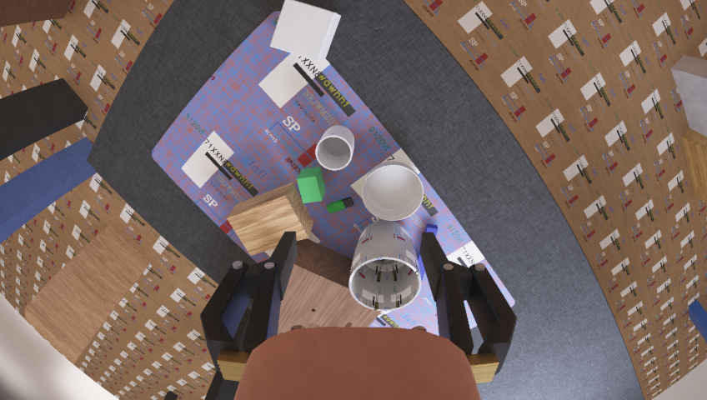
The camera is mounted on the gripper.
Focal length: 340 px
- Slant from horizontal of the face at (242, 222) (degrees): 0
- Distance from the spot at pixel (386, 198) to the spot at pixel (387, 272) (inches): 4.4
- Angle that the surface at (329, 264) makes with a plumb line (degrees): 0
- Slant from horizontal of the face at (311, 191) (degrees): 0
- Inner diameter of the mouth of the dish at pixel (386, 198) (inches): 3.0
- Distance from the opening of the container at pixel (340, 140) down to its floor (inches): 1.7
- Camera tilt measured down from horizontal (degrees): 62
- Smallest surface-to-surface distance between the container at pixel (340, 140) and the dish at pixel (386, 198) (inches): 1.2
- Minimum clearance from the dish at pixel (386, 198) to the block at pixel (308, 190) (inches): 2.0
